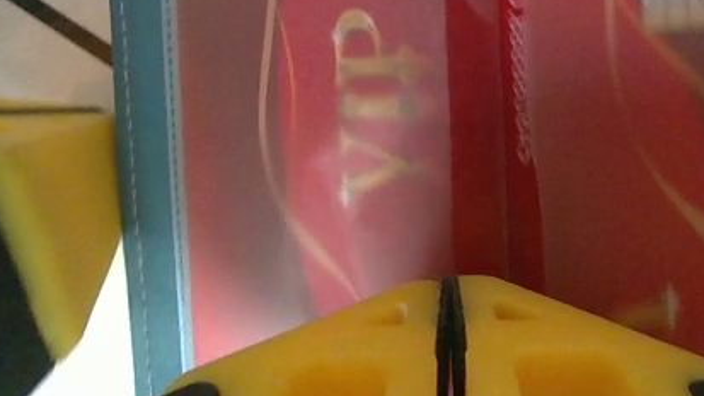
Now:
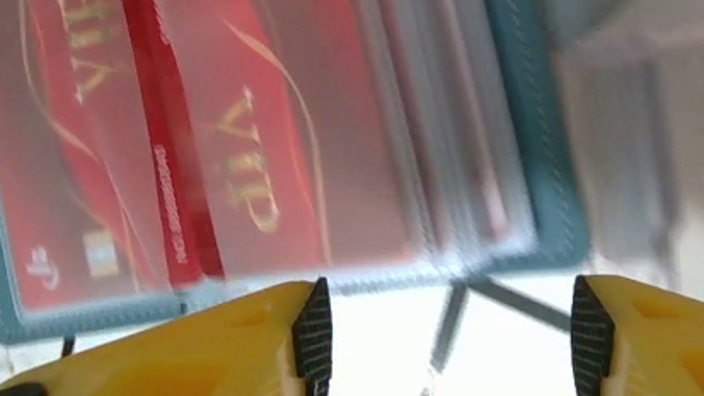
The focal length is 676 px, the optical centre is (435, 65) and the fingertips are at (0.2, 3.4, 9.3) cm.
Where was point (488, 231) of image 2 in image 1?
out of view
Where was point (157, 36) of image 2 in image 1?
[511, 149]
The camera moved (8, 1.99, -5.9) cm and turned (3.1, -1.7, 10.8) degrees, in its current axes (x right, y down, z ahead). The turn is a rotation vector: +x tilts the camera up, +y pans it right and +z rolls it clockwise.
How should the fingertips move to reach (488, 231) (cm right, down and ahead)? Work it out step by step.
Same point in image 1: out of view, so can't triangulate
Depth by eye ≈ 12.8 cm
Right of the camera = (x - centre x) × depth / focal length = (488 - 435) × 12.8 / 676 = 1.0 cm
Down from the camera = (y - centre y) × depth / focal length = (231 - 65) × 12.8 / 676 = 3.1 cm
Offset = (right, down, depth) - fingertips = (1.0, 3.1, 12.8) - (0.2, 3.4, 9.3) = (0.8, -0.3, 3.5) cm
Would closing now pinch that exact spot? no
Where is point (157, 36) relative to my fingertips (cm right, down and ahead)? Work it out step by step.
Same point in image 1: (511, 149)
Lens distortion: small
Without the rotation = (511, 149) rotated by (-3.1, 1.7, -10.8) degrees = (550, 169)
Disparity in x = 550 - 157 = 393 px
Pixels from centre = 550 - 435 = 115 px
Depth = (focal length × move right - pixels from centre × move ahead) / disparity = (676 × 8 - 115 × (-5.9)) / 393 = (5408 - (-678.5)) / 393 = 6086.5 / 393 = 15.5 cm
Right of the camera = (x - centre x) × depth / focal length = (157 - 435) × 15.5 / 676 = -6.4 cm
Down from the camera = (y - centre y) × depth / focal length = (36 - 65) × 15.5 / 676 = -0.7 cm
Offset = (right, down, depth) - fingertips = (-6.4, -0.7, 15.5) - (0.2, 3.4, 9.3) = (-6.6, -4.1, 6.2) cm
Would closing now pinch that exact spot? no
